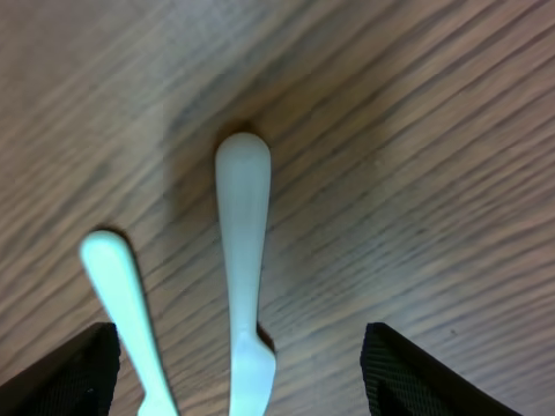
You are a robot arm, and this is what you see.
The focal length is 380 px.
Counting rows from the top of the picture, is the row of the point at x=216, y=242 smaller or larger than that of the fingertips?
smaller
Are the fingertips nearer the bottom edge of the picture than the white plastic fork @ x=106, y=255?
yes
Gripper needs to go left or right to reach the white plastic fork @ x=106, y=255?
left
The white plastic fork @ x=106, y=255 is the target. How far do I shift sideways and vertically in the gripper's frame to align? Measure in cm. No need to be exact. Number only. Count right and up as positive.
(-6, -2)
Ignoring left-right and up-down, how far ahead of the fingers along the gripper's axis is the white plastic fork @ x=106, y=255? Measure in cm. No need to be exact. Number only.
7
